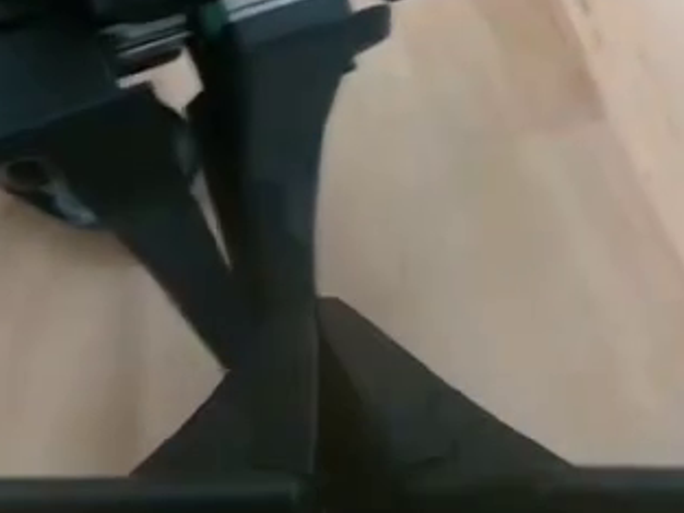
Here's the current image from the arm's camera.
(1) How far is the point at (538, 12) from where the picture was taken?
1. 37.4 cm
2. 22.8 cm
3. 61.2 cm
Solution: 2
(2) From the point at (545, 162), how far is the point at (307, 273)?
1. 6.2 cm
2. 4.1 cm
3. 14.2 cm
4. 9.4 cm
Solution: 4
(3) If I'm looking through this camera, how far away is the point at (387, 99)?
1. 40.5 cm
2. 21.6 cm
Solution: 2
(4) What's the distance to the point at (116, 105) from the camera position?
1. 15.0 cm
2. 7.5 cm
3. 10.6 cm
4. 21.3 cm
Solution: 3
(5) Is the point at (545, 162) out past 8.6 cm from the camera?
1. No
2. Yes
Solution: 2
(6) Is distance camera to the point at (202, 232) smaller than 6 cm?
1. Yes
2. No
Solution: 2
